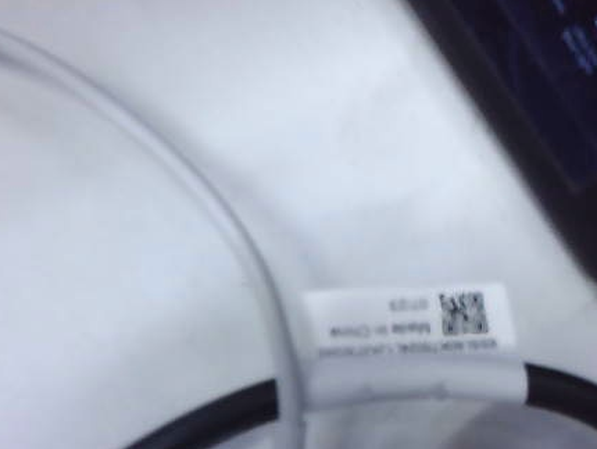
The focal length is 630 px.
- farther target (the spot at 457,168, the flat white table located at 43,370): spot at 457,168
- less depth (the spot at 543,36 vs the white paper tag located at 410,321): white paper tag located at 410,321
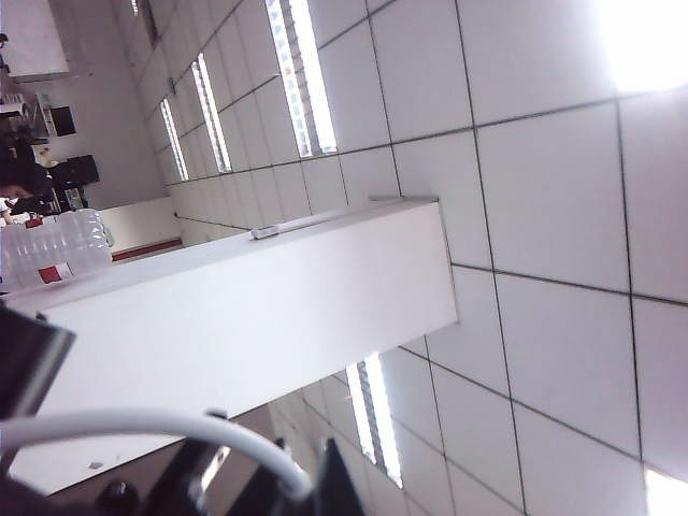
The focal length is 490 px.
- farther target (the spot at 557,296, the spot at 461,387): spot at 461,387
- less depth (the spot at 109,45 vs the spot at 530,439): spot at 530,439
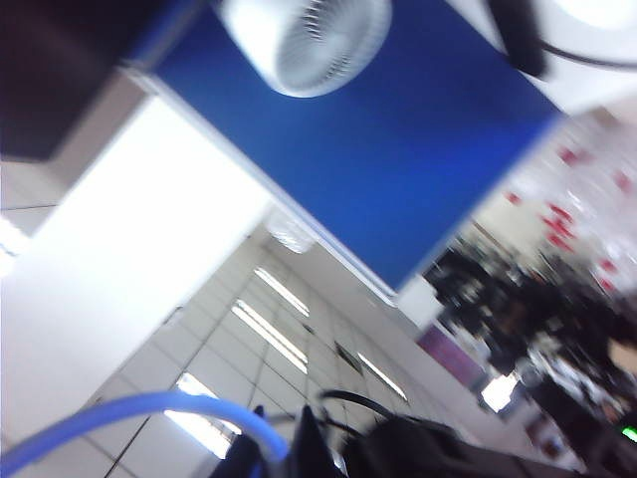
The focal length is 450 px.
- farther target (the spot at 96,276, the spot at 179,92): spot at 96,276
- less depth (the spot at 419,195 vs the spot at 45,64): spot at 45,64
